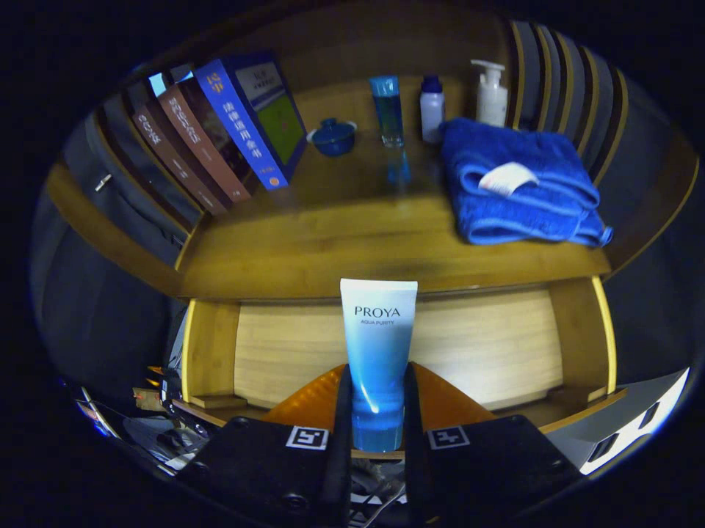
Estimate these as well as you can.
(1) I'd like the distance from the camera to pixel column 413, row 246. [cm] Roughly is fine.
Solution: 21 cm
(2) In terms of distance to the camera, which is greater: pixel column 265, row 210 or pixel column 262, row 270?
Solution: pixel column 265, row 210
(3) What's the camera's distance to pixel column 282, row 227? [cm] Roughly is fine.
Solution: 27 cm
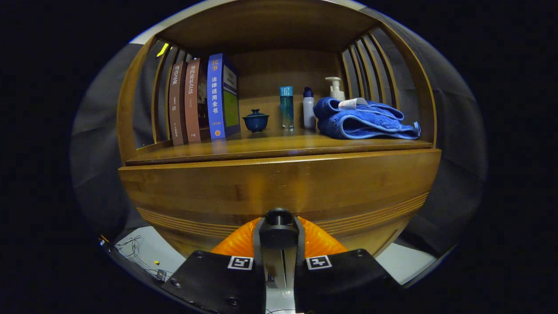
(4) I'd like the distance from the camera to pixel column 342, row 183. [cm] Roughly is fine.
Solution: 13 cm
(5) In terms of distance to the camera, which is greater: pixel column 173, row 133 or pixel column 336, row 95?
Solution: pixel column 336, row 95
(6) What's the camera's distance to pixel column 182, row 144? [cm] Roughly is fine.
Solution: 27 cm
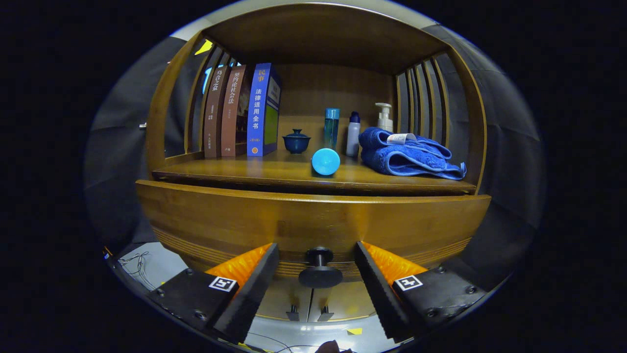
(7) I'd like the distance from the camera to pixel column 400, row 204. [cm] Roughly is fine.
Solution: 12 cm
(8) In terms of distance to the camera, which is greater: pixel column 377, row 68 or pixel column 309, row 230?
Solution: pixel column 377, row 68
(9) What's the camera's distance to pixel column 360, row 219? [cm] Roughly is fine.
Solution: 13 cm
